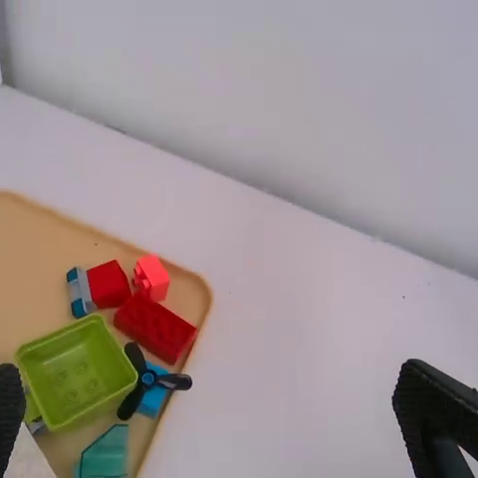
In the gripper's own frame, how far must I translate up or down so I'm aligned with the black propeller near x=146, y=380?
Down by 151 millimetres.
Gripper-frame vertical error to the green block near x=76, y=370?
Down by 140 millimetres.
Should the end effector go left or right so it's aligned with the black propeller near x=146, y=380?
Left.
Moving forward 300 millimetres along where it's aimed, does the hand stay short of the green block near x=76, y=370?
No.
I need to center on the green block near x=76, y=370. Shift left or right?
Left.
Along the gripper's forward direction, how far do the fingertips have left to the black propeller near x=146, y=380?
About 148 millimetres.
